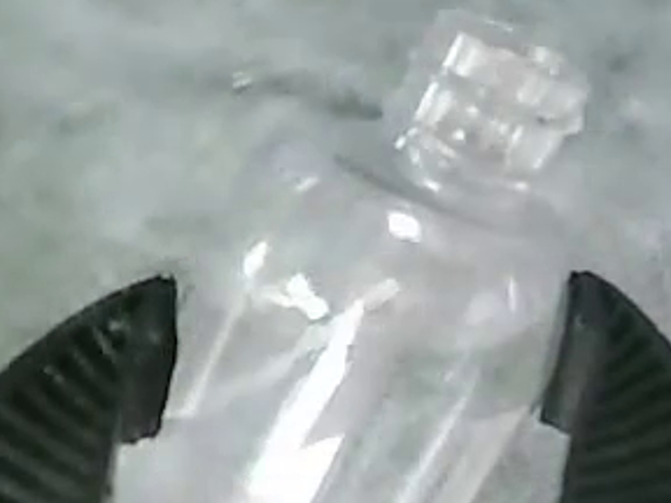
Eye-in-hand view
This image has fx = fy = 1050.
1. depth of pixel <397, 87>
roughly 18 centimeters
2. What's the camera's distance to pixel <627, 196>?
roughly 19 centimeters
3. In terms of depth, which comes first from the camera: pixel <259, 427> or pixel <8, 101>?
pixel <8, 101>
